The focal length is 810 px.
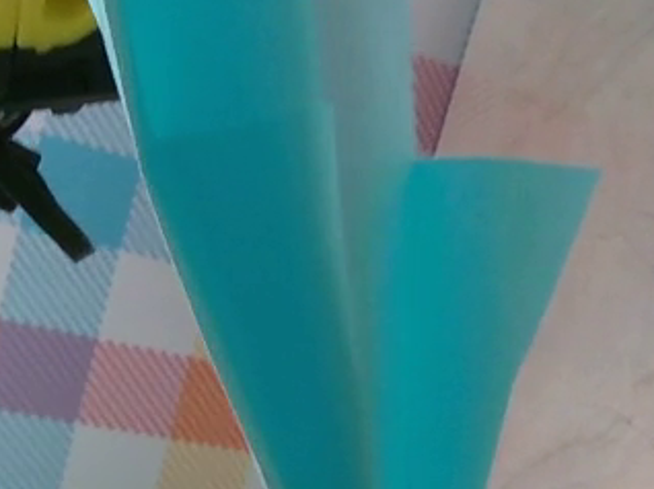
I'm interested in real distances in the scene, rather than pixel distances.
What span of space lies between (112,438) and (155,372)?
7.7 centimetres

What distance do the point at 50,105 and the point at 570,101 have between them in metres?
0.38

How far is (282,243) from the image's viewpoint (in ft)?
0.34

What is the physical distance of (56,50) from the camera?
0.19 m

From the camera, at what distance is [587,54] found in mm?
503

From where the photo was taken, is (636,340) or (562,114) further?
(562,114)

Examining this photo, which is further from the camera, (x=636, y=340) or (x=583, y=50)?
(x=583, y=50)

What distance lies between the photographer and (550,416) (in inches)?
16.97

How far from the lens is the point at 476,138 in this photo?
664mm

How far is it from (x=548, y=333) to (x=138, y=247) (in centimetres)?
45.3

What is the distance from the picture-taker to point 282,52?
0.10 m

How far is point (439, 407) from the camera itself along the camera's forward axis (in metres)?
0.12

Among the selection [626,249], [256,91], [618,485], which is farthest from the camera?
[626,249]

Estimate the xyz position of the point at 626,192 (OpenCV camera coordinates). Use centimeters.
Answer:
(15.9, -2.8, 41.5)

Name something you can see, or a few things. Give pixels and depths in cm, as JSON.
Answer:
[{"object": "dart", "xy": [315, 305], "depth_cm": 10.4}]

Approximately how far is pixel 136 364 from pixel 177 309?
6.6cm

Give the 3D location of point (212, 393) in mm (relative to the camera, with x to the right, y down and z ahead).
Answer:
(-112, 150, 828)

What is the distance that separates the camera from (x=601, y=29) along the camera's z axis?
0.49m
